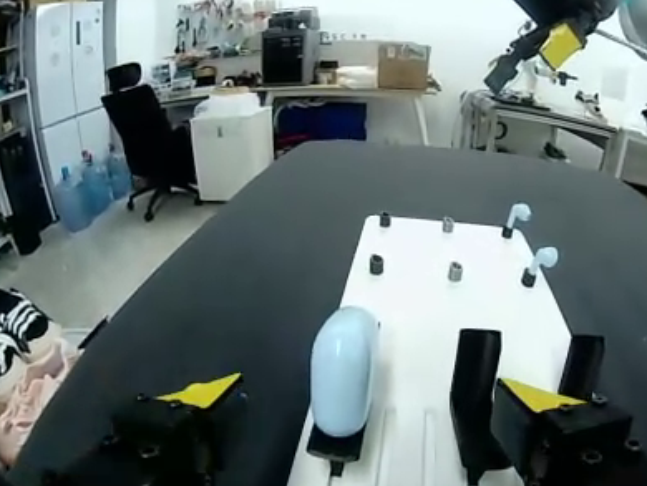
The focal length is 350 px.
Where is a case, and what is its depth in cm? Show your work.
Position in the image: (345, 369)
Edges: (310, 386), (370, 393)
Size in pixels = √((370 − 310)² + (393 − 386)²) = 60 px
Real size ≈ 2.2 cm
Depth = focal length × real size / size in pixels = 350 × 2.2 / 60 = 12.8 cm
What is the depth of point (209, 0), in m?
2.45
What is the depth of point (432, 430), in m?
0.15
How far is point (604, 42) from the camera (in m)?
2.15
